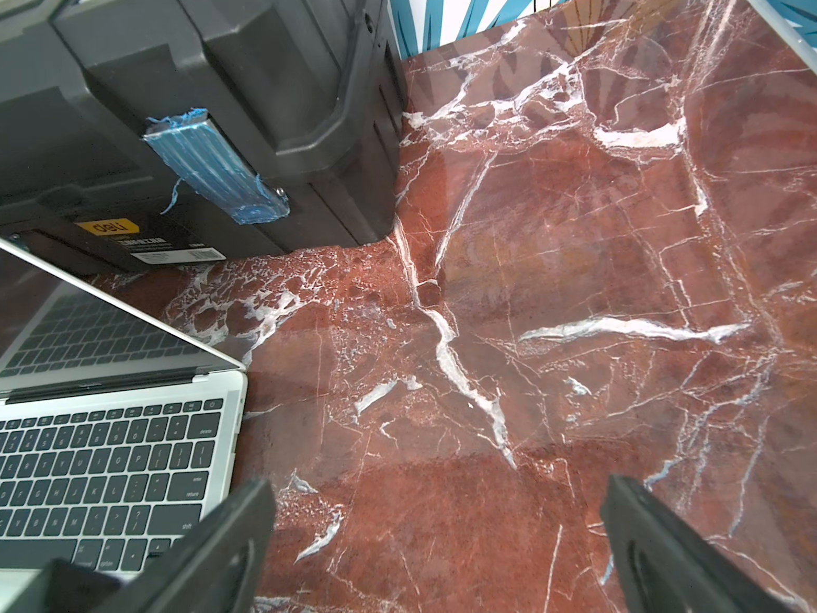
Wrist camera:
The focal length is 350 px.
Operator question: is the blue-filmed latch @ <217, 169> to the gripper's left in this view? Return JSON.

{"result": true}

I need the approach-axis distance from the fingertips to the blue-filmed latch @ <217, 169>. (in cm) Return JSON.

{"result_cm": 14.9}

